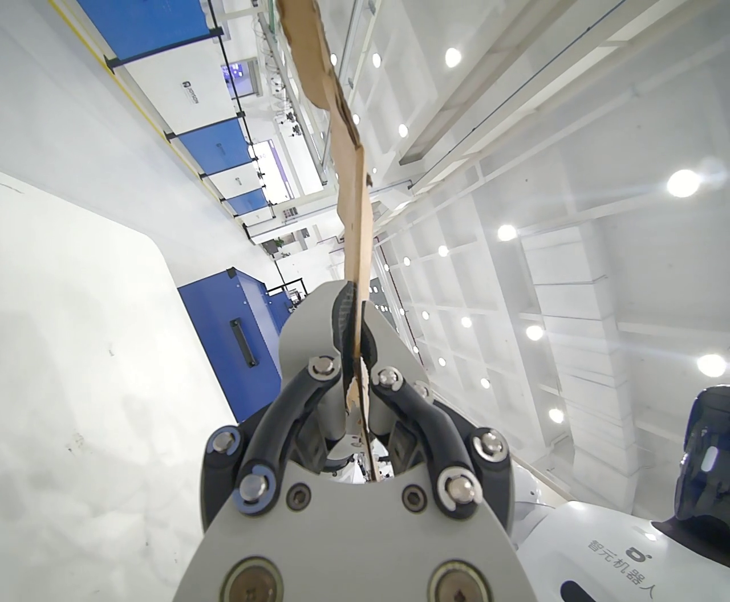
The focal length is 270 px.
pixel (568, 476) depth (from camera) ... 4.17 m
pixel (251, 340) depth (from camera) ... 0.74 m
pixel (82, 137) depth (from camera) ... 1.66 m
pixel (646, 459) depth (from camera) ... 3.23 m
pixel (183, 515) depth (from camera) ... 0.36 m
